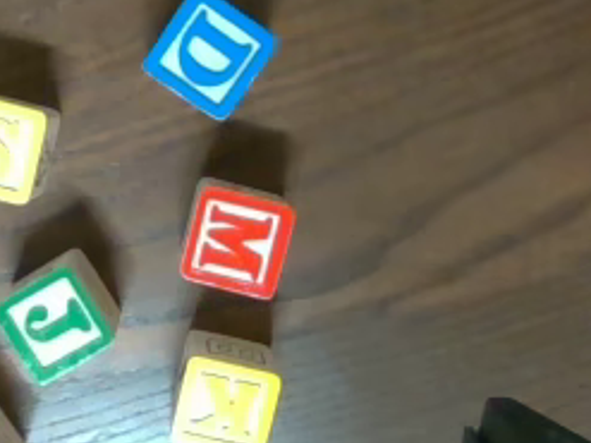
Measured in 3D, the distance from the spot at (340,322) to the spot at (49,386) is 4.2 in.
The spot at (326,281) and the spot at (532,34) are 4.2 in apart.
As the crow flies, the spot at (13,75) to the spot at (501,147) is 6.6 in.
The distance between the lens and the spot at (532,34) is 11.0 in.
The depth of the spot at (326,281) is 11.1 in.
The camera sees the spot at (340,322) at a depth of 11.2 in.
